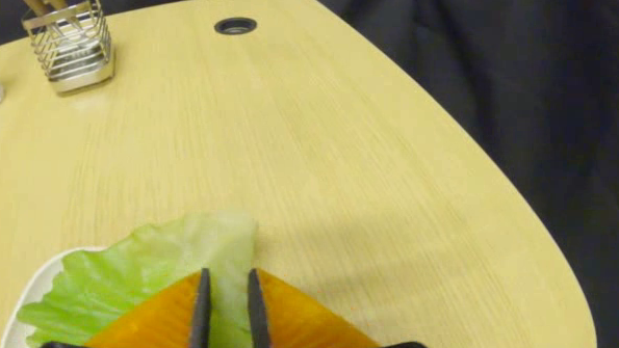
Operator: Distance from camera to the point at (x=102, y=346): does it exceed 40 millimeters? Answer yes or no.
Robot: Yes
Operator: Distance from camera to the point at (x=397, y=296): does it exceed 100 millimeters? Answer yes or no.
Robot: Yes
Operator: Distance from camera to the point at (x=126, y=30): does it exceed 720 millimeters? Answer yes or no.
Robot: No
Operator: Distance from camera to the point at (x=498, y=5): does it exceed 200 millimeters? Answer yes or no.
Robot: Yes
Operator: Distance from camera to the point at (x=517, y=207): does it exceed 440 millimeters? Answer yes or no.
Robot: No
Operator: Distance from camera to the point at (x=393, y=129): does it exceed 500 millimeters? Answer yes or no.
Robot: No
